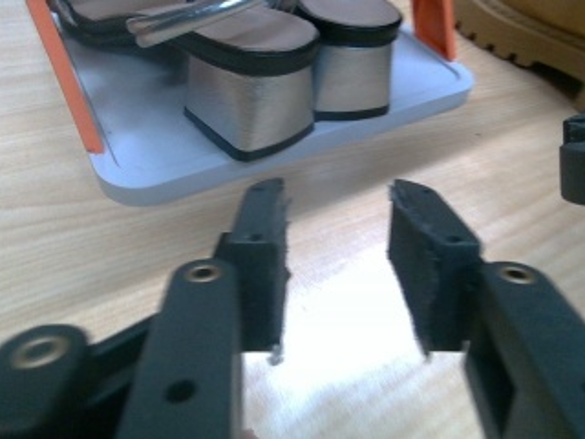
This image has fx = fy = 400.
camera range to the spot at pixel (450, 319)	0.080 metres
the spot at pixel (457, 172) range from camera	0.218 metres
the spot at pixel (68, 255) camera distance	0.166 metres
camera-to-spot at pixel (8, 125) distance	0.209 metres
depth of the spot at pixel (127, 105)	0.214 metres
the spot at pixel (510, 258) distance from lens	0.184 metres
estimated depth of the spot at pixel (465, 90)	0.253 metres
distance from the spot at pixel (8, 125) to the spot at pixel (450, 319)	0.230 metres
